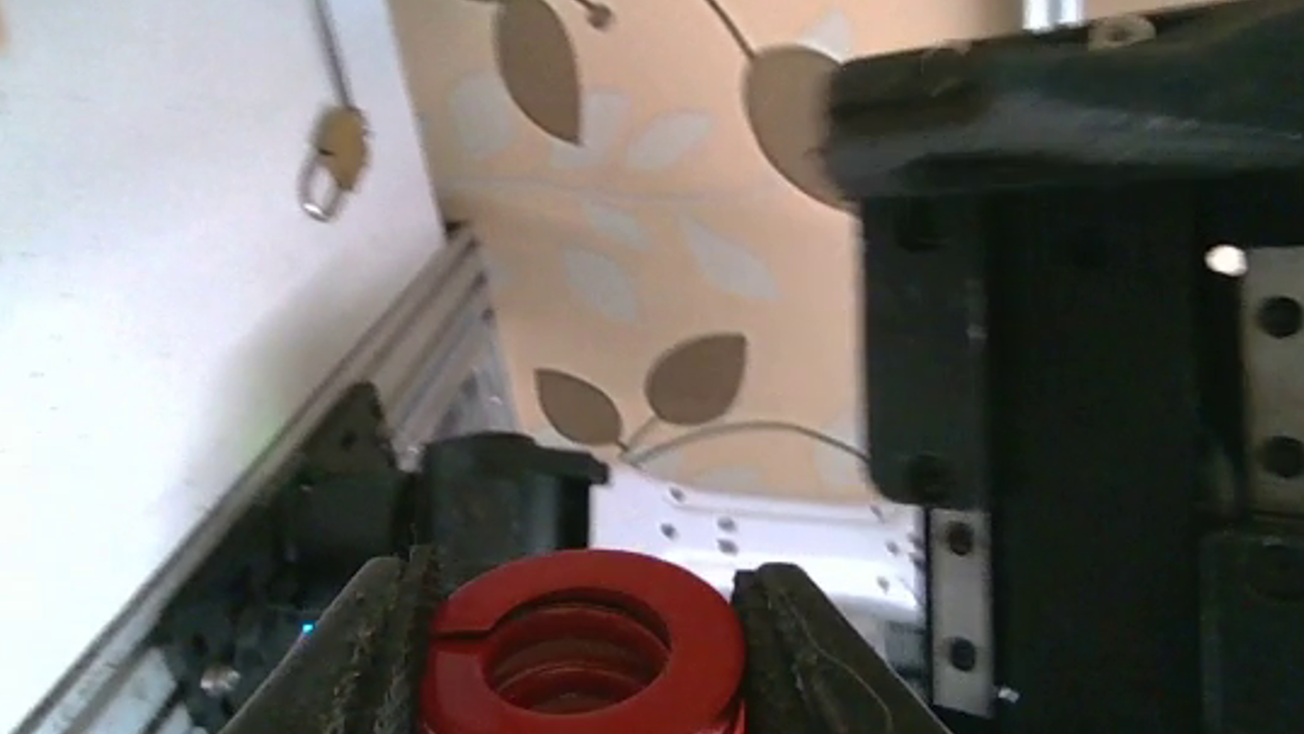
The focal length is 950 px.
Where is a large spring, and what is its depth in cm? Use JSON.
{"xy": [580, 689], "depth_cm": 9.5}
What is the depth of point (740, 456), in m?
0.788
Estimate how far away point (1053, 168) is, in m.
0.111
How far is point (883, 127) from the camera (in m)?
0.119
